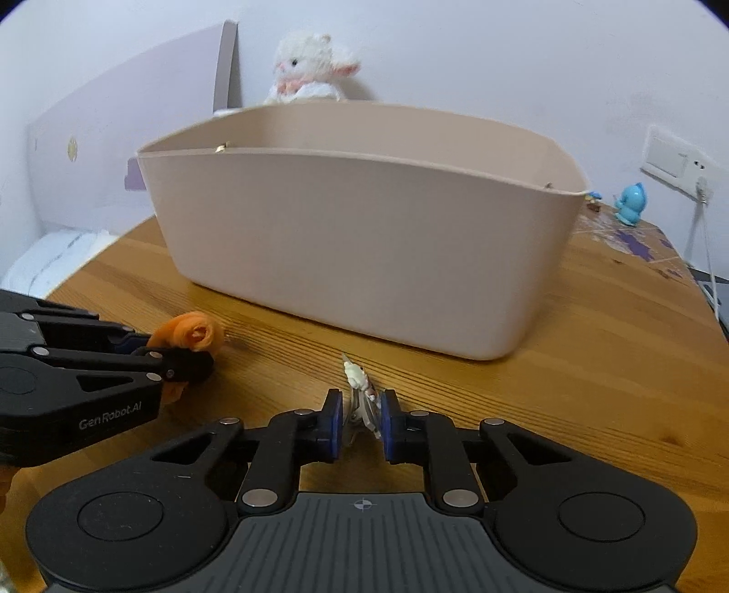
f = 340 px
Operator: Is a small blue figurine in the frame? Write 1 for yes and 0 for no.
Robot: 1
